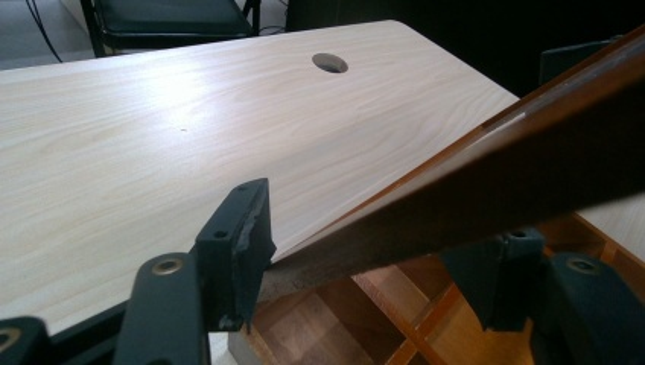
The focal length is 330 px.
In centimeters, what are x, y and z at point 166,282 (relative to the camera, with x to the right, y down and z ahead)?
(-3.0, 1.9, 6.3)

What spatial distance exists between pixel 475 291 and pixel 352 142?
27.2 cm

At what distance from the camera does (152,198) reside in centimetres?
24.3

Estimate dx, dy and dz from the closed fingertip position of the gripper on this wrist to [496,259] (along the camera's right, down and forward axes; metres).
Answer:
(0.028, 0.009, -0.042)

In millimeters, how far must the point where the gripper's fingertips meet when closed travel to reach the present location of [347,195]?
178

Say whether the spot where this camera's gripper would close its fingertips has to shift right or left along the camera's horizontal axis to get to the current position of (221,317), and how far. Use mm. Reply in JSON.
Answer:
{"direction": "left", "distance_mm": 33}

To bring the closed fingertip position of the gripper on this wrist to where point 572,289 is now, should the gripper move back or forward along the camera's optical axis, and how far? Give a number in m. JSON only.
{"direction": "back", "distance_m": 0.054}

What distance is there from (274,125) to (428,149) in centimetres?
17.0

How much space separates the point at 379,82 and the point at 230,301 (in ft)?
1.338

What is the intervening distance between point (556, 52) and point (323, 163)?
20.0 cm

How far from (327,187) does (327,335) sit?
125mm

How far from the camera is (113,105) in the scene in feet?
0.967

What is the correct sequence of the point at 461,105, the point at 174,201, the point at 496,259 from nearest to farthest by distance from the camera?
the point at 496,259 → the point at 174,201 → the point at 461,105

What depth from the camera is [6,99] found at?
271mm

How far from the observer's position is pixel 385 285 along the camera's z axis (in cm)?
24.2

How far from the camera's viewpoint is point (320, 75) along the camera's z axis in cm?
41.3

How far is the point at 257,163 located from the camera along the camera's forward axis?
0.953 feet

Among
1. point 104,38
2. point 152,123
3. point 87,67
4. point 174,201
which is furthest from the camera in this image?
point 104,38

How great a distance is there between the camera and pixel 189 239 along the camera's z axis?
0.228 m

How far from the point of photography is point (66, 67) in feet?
1.024

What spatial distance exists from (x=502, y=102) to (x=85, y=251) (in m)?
0.528

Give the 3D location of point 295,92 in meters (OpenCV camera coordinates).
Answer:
(-0.031, -0.103, 0.376)

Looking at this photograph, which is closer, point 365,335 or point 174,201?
point 365,335

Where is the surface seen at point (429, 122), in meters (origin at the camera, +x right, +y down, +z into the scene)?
(0.131, -0.074, 0.403)

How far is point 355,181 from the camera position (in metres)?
0.304

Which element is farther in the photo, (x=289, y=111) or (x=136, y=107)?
(x=289, y=111)

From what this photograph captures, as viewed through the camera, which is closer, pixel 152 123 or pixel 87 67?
pixel 152 123
